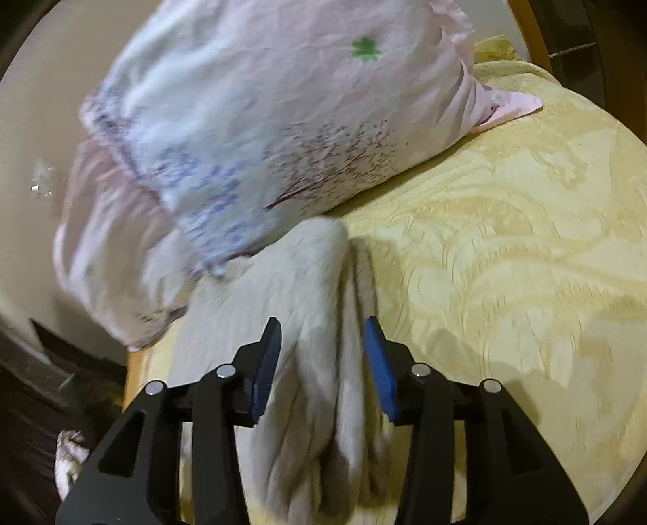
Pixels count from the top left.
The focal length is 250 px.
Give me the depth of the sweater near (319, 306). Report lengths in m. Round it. 0.15 m or so.
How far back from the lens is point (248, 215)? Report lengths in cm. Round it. Maybe 25 cm.
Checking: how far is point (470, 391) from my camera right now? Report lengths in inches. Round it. Roughly 3 in from the viewpoint.
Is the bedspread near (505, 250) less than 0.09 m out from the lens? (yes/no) No
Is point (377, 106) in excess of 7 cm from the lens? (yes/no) Yes
